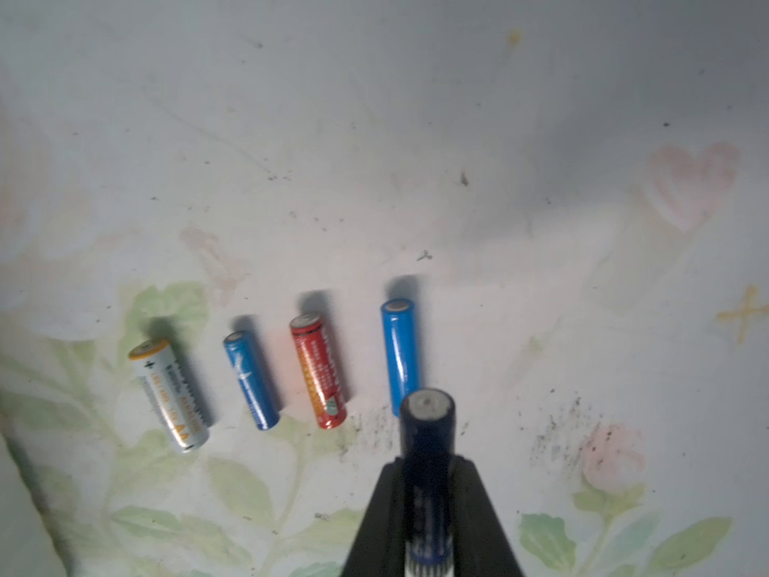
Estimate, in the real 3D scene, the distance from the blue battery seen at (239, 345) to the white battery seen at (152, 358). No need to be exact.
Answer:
0.04 m
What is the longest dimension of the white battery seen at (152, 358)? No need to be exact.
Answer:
0.05 m
